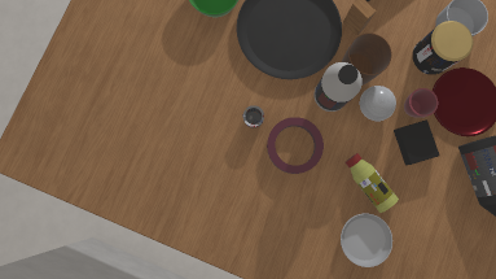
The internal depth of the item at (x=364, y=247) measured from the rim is 0.017 m.
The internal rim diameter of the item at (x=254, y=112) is 0.031 m.
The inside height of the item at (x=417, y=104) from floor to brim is 0.059 m.
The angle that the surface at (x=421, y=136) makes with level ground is 0°.
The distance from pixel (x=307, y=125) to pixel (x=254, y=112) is 0.106 m.
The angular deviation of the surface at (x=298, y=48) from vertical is 90°.
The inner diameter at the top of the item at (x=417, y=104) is 0.047 m.
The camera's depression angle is 84°.
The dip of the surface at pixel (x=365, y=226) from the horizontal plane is 1°.
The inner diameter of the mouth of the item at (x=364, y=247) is 0.092 m.
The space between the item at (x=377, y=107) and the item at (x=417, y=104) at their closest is 0.018 m.
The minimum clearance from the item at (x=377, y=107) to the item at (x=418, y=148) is 0.026 m.
